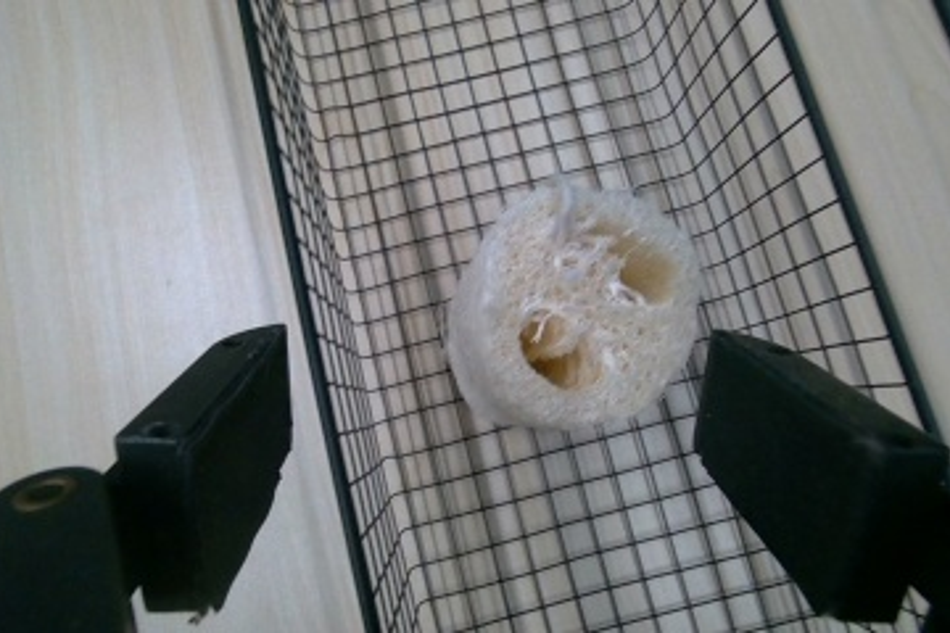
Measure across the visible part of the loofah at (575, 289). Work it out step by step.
Real size ≈ 5.9 cm
Edge pixels: (566, 427), (583, 188)
Size in pixels = sqrt((583 - 566)^2 + (427 - 188)^2) = 240 px
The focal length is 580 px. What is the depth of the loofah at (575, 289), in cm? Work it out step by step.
Depth = focal length * real size / size in pixels = 580 * 5.9 / 240 = 14.3 cm
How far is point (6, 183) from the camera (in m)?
0.240
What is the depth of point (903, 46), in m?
0.237
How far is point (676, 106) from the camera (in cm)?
22.6
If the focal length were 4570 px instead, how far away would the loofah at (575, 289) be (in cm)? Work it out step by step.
Depth = focal length * real size / size in pixels = 4570 * 5.9 / 240 = 112.3 cm
